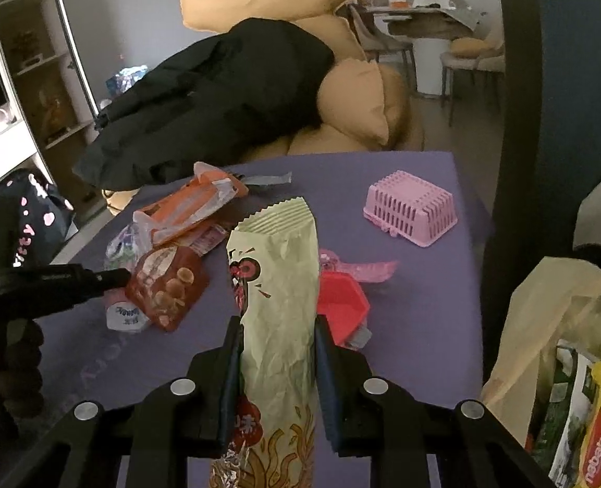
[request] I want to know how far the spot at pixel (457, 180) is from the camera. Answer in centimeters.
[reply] 35.6
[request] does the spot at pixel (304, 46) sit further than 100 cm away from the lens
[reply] No.
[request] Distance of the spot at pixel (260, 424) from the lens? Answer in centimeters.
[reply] 8.6
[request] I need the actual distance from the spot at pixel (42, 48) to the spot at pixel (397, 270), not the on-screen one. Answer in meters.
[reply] 2.184
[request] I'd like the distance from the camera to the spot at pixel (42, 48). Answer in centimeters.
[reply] 117.9
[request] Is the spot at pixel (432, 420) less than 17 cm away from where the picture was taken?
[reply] Yes.
